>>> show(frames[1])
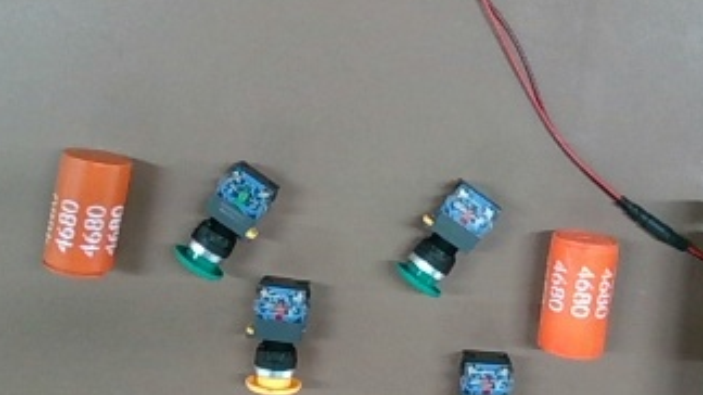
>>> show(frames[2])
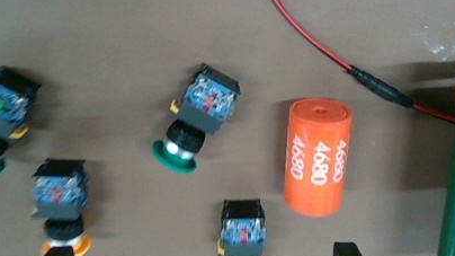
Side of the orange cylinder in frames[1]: left.
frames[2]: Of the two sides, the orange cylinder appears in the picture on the right.
